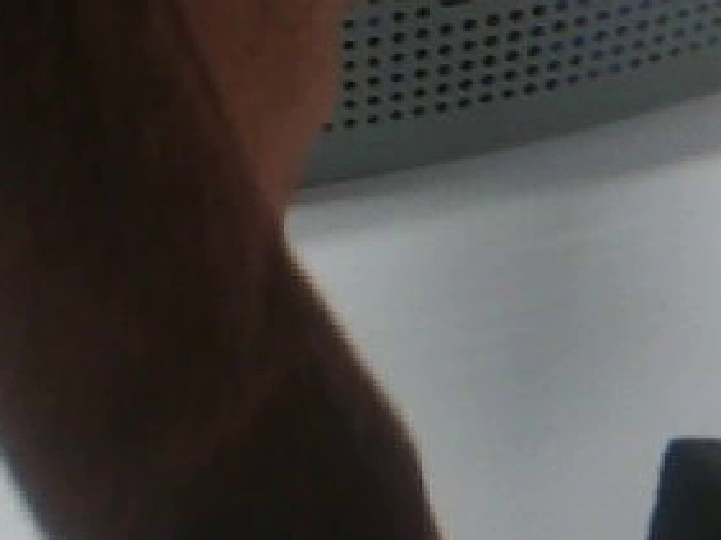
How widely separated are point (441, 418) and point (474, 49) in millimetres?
146

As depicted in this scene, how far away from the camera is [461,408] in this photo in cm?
43.7

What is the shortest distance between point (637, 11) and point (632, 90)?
0.122ft

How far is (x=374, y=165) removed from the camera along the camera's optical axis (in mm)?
511

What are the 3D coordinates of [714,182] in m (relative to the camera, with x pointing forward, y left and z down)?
(0.510, -0.137, -0.034)

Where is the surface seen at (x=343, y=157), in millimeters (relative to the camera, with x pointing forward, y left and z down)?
(504, 7, -45)

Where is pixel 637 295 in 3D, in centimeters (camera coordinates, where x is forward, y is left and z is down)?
(47.0, -9.9, 0.9)

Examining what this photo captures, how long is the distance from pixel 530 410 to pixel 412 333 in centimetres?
5.0

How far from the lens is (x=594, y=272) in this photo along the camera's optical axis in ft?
1.568

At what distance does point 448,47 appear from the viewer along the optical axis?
19.13 inches

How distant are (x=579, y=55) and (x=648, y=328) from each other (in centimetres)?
11.7

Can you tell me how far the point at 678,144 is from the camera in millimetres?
525

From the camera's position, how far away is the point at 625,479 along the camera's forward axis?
0.420 metres

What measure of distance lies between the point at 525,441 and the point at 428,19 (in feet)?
0.517

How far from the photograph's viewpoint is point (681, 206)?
0.502 metres

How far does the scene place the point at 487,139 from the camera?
0.521m

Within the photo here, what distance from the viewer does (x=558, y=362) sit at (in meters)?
0.450
